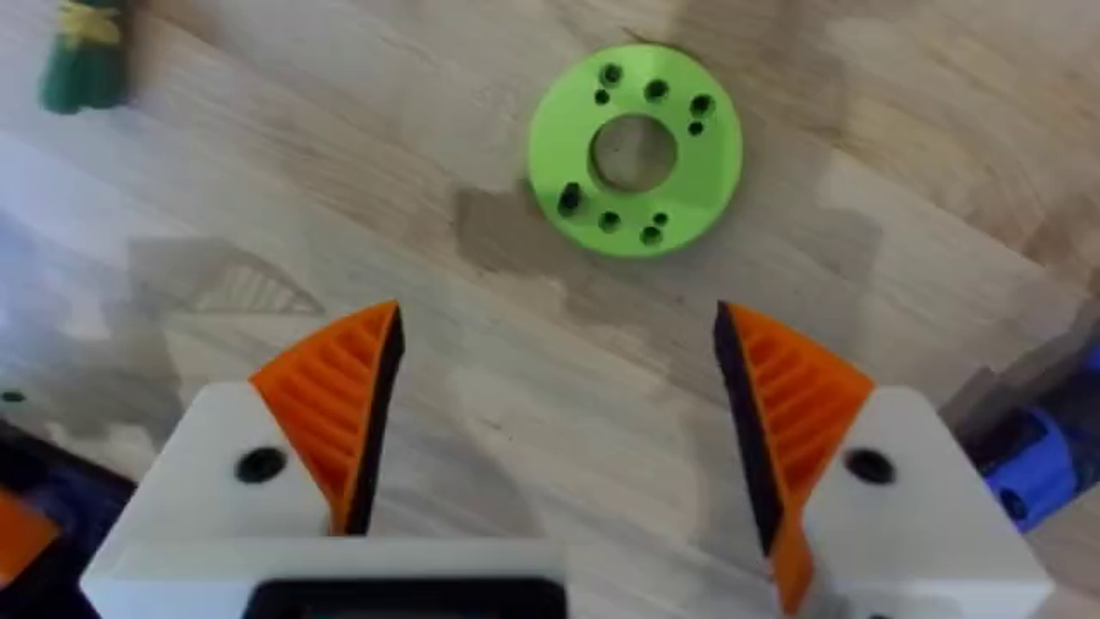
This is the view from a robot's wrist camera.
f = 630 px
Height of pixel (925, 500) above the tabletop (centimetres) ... 22
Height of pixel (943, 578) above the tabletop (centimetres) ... 23
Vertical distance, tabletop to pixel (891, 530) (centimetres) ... 22
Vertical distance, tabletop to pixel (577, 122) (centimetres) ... 2
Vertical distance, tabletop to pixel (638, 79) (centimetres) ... 2
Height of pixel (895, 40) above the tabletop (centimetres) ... 0
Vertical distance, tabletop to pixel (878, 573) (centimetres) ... 23
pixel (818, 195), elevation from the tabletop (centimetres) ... 0
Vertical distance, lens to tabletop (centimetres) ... 28
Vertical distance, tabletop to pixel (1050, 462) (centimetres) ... 4
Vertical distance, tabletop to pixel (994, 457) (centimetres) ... 3
